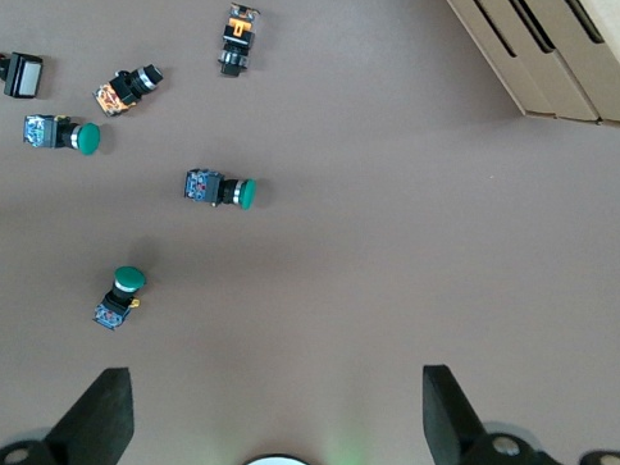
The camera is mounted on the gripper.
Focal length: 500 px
Query: left or right to line up w/ the cardboard box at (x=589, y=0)?
Result: right
Query: left or right to line up w/ the green-capped push buttons?
Result: left
Query: Along the approach axis only, how far from the fingertips to the green-capped push buttons?
Result: 43 centimetres
Query: Forward gap along the gripper's pointing direction between gripper tips and the cardboard box?
Result: 18 centimetres
Query: Up or down, and how much, to bring the fingers in line with the cardboard box in the wrist camera picture?
Result: up by 17 centimetres
